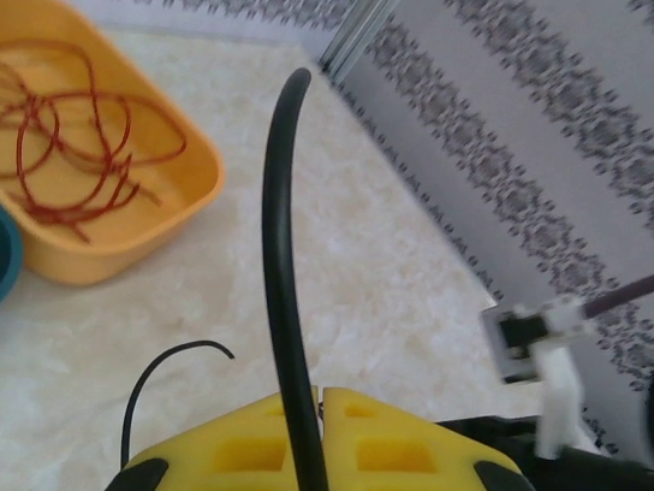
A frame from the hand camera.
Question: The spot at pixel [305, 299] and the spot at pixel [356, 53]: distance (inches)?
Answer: 19 inches

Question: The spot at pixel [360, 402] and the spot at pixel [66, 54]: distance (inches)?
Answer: 17 inches

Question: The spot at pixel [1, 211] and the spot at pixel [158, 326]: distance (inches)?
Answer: 5 inches

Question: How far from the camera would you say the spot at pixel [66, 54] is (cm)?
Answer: 40 centimeters

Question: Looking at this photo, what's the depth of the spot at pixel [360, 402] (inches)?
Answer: 3 inches

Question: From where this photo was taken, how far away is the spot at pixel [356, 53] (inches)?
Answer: 29 inches

